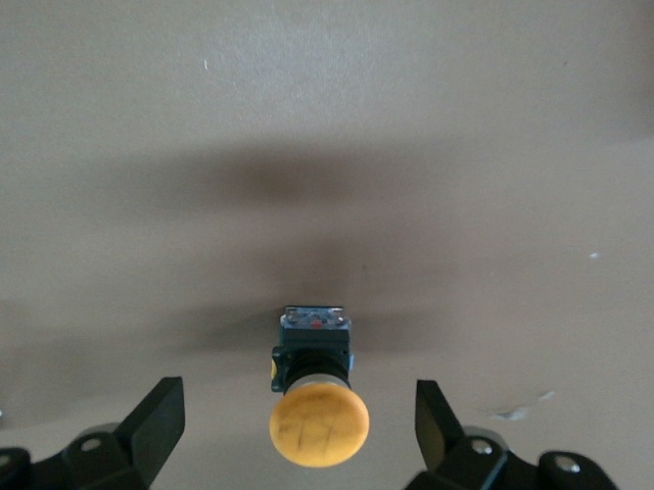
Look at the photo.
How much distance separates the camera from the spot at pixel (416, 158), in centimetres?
~19.9 cm
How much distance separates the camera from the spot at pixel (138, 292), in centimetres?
~20.9 cm
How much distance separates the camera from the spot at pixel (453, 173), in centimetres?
~20.3 cm
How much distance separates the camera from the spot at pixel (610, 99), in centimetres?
~19.7 cm
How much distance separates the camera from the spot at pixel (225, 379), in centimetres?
~22.9 cm
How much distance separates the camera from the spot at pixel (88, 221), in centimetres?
~19.5 cm
